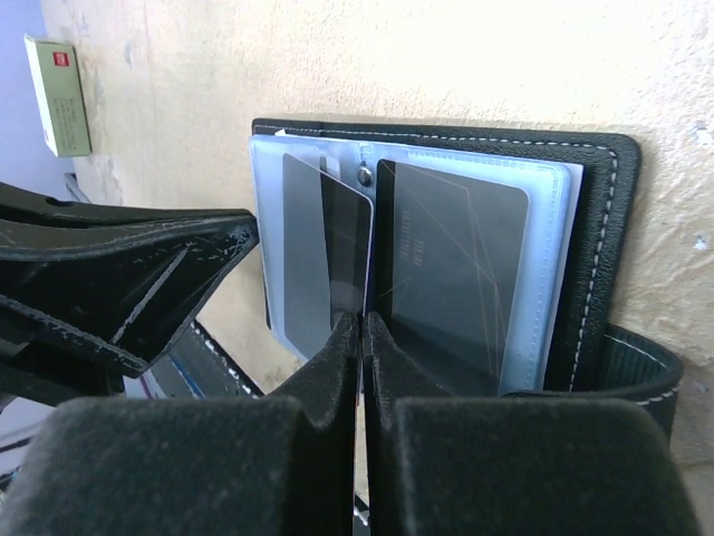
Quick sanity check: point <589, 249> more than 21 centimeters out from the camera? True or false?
False
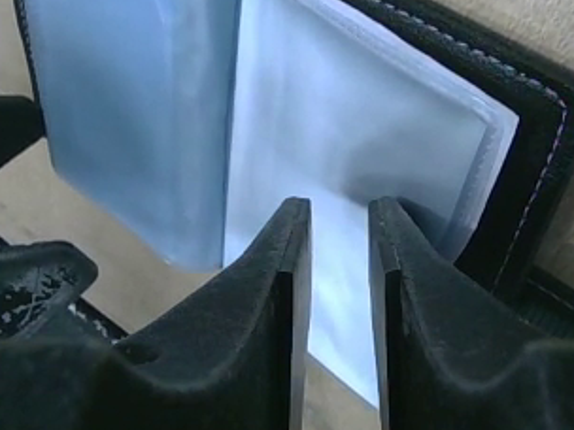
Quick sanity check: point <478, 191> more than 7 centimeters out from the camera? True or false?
True
